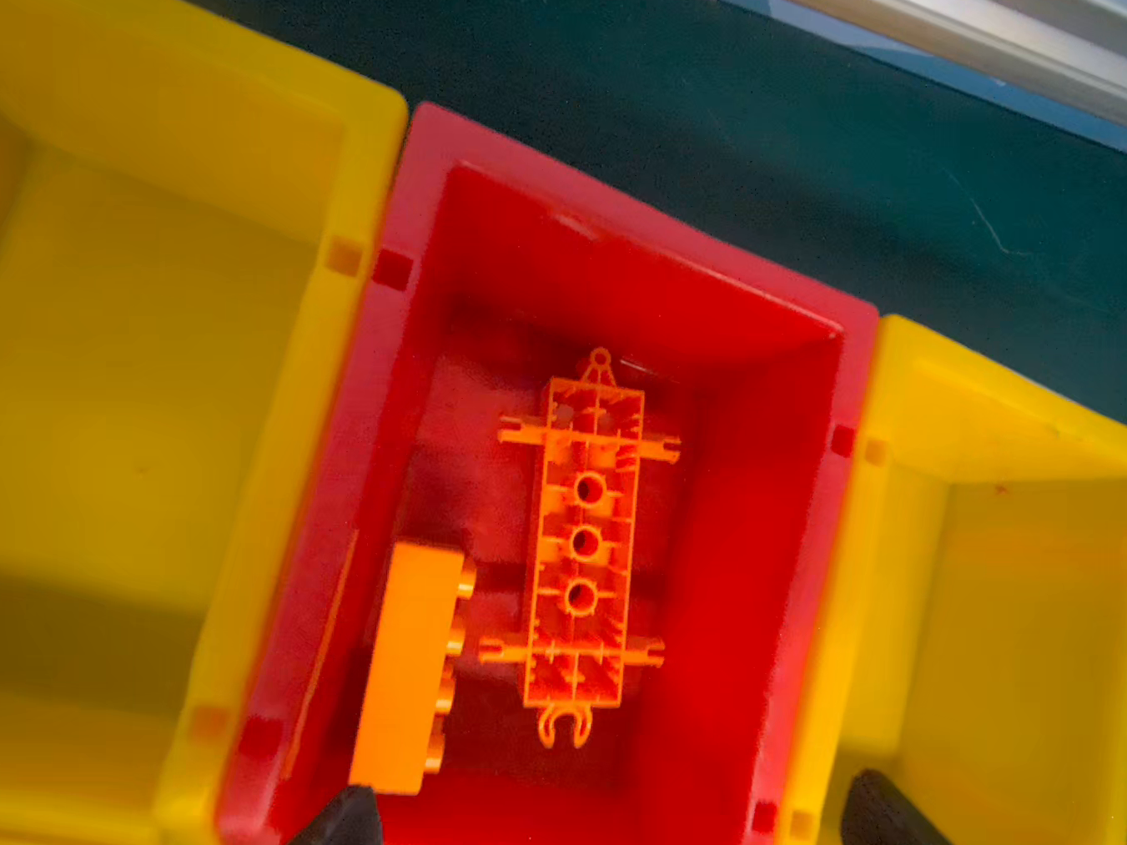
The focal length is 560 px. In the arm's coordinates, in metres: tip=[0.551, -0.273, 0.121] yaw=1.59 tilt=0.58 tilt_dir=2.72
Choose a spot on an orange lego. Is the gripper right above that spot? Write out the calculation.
Orange lego: at (576, 648)
Going straight down, the gripper lands at: (531, 674)
Error right in the picture ≈ 0.012 m
Error up in the picture ≈ 0.007 m
Picture right, in the arm's axes = (cos(yaw), sin(yaw)) = (cos(1.59), sin(1.59)) = (-0.019, 1.000)
Picture up, in the arm's axes = (-sin(yaw), cos(yaw)) = (-1.000, -0.019)
Move = error right × picture right + error up × picture up = 0.012 × (-0.019, 1.000) + 0.007 × (-1.000, -0.019) = (-0.007, 0.012) m
Target = tip + move = (0.551, -0.273) + (-0.007, 0.012) = (0.544, -0.261) m
Distance to move = √((-0.007)² + 0.012²) = 0.014 m
Lined up (within 0.02 m)? 0.014 < 0.02, so yes
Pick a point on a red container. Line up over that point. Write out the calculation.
Red container: at (526, 265)
Going straight down, the gripper lands at: (531, 674)
Error right in the picture ≈ -0.005 m
Error up in the picture ≈ 0.107 m
Picture right, in the arm's axes = (cos(yaw), sin(yaw)) = (cos(1.59), sin(1.59)) = (-0.019, 1.000)
Picture up, in the arm's axes = (-sin(yaw), cos(yaw)) = (-1.000, -0.019)
Move = error right × picture right + error up × picture up = -0.005 × (-0.019, 1.000) + 0.107 × (-1.000, -0.019) = (-0.107, -0.007) m
Target = tip + move = (0.551, -0.273) + (-0.107, -0.007) = (0.444, -0.280) m
Distance to move = √((-0.107)² + (-0.007)²) = 0.107 m
Already lined up (within 0.02 m)? 0.107 ≥ 0.02, so no
